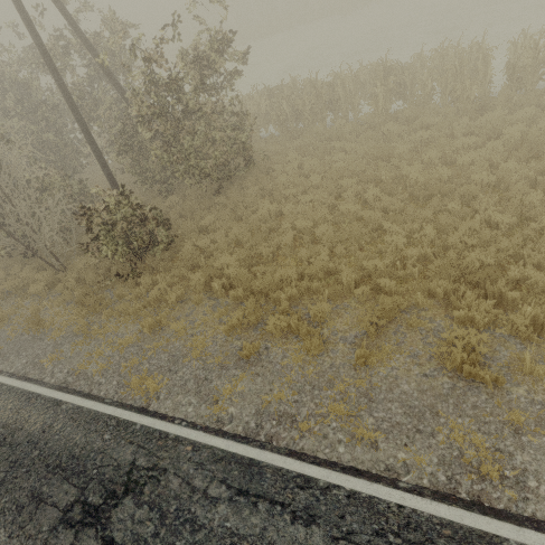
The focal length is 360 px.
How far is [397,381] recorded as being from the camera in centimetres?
625

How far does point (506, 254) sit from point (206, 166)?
834 centimetres

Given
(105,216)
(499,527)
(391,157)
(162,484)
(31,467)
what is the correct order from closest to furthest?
(499,527) → (162,484) → (31,467) → (105,216) → (391,157)

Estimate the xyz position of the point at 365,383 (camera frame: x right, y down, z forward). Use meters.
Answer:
(1.58, 1.92, 6.26)

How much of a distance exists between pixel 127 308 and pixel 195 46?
894cm

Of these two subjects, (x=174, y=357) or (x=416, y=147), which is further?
(x=416, y=147)

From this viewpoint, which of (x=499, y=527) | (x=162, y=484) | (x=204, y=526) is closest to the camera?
(x=499, y=527)

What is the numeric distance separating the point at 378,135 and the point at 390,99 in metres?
3.75

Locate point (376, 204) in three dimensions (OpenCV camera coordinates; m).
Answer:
(2.81, -1.85, 10.12)

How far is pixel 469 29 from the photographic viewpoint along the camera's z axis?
70.2ft

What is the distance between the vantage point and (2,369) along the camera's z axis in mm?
9233

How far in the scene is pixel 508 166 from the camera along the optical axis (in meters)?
9.83

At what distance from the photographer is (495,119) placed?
37.0 feet

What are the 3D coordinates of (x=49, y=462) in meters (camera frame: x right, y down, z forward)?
(-4.28, 3.65, 6.45)

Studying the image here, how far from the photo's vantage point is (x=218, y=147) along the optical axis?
37.9ft

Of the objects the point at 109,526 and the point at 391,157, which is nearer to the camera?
the point at 109,526

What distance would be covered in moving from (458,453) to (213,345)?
4.93 metres

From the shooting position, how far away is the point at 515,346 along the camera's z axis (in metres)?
6.22

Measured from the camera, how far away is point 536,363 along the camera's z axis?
592cm

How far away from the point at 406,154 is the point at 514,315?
683 cm

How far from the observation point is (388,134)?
1329 centimetres

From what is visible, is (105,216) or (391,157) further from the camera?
(391,157)
